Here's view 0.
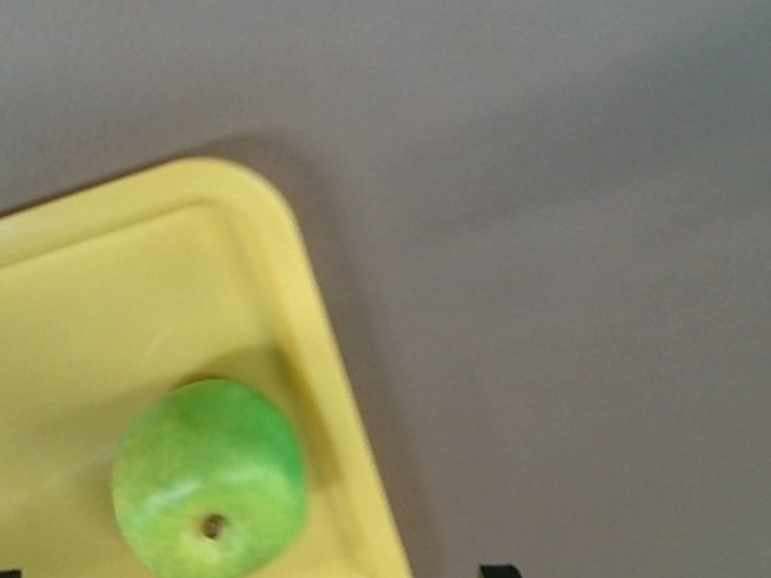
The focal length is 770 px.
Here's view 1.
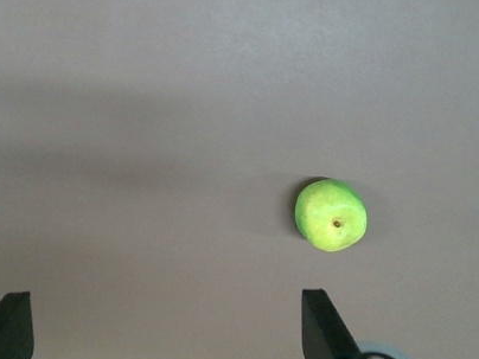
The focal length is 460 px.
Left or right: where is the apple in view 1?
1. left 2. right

2

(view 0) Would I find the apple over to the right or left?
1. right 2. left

2

